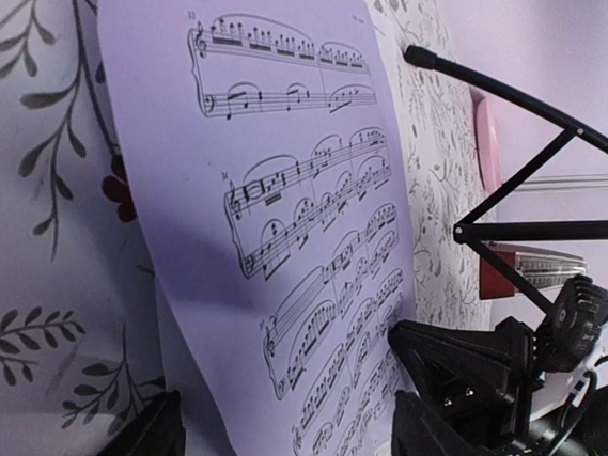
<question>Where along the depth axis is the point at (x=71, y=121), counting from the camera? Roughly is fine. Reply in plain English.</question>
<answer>Looking through the camera, the point at (x=71, y=121) is about 72 millimetres away.</answer>
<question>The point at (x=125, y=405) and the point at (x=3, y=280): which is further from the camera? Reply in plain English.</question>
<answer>Of the point at (x=125, y=405) and the point at (x=3, y=280), the one farther from the camera is the point at (x=125, y=405).</answer>
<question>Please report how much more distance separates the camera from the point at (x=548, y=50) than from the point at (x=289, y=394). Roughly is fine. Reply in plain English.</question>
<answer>Compared with the point at (x=289, y=394), the point at (x=548, y=50) is farther from the lens by 355 millimetres.</answer>
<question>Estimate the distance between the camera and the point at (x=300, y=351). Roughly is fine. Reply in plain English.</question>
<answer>Judging by eye, the point at (x=300, y=351) is 139 millimetres from the camera.</answer>
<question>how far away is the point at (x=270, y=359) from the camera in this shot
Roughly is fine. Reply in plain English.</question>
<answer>The estimated depth of the point at (x=270, y=359) from the camera is 123 millimetres.</answer>
